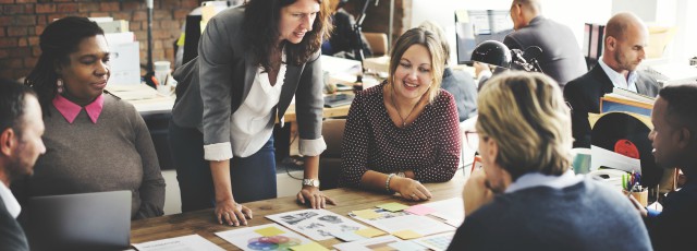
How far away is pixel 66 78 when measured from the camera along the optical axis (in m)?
2.31

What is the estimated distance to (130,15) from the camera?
6750 mm

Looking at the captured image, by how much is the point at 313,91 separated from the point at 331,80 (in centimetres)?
235

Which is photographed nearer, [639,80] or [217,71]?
[217,71]

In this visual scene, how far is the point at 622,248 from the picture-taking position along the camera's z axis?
1395 millimetres

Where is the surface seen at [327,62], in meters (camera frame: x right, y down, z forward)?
(-0.13, -0.39, 5.06)

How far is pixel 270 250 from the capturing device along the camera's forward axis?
1908 mm

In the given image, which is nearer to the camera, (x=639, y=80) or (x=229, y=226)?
(x=229, y=226)

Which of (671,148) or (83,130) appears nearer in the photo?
(671,148)

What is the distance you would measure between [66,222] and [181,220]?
0.36 meters

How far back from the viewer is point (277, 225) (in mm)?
2105

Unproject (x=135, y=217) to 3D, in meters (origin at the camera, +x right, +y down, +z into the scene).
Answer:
(-0.62, 0.27, 2.35)

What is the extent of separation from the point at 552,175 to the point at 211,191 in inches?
54.7

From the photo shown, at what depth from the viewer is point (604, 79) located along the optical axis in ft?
11.9

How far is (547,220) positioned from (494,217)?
3.4 inches

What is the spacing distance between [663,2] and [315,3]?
4.23 meters

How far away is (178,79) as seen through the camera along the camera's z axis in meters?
2.60

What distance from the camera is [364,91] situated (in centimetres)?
271

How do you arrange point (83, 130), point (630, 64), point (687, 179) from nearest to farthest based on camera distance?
point (687, 179) < point (83, 130) < point (630, 64)

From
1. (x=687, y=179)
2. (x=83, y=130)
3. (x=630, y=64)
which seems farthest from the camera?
(x=630, y=64)

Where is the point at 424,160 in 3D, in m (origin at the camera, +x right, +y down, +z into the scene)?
(0.25, 0.12, 2.63)

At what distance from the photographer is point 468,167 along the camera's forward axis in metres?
3.60

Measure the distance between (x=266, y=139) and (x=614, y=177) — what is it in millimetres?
1065
